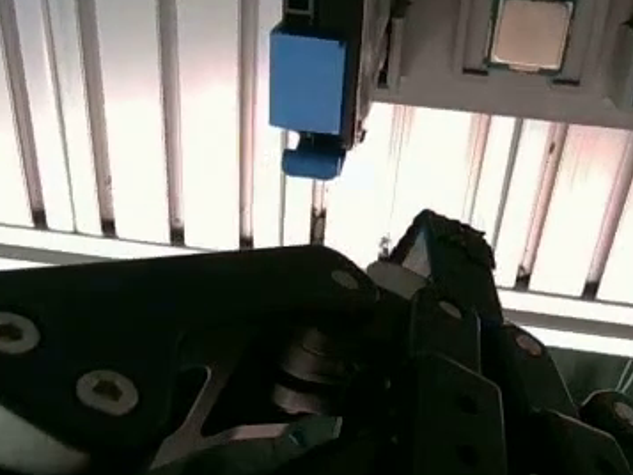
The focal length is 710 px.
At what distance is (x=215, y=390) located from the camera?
0.324 ft

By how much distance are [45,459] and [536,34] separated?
299mm

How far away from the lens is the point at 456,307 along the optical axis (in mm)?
122

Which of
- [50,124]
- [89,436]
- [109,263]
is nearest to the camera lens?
[89,436]

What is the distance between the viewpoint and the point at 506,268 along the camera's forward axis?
15.46 inches

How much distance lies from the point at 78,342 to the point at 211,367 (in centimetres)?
2.2

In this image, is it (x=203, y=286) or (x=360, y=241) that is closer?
(x=203, y=286)

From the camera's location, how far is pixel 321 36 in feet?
0.642

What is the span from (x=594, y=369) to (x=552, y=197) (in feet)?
3.759

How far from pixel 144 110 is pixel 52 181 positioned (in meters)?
0.073

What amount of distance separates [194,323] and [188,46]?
30.0cm

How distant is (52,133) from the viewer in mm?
401

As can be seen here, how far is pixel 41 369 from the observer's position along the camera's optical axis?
0.074m

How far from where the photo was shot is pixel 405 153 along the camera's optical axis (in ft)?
1.227

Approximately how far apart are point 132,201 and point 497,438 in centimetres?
35.2

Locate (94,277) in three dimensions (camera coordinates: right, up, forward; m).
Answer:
(-0.027, -0.005, 0.090)

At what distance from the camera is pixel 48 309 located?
0.082 meters

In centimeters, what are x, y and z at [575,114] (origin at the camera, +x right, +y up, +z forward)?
(12.7, 6.1, 34.1)

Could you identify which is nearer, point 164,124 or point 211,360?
point 211,360

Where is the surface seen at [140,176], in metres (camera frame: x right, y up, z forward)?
(-0.095, 0.033, 0.405)

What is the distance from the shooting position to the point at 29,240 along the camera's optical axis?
432 mm

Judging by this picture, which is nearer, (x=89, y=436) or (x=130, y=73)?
(x=89, y=436)

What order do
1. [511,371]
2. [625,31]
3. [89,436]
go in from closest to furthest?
[89,436], [511,371], [625,31]
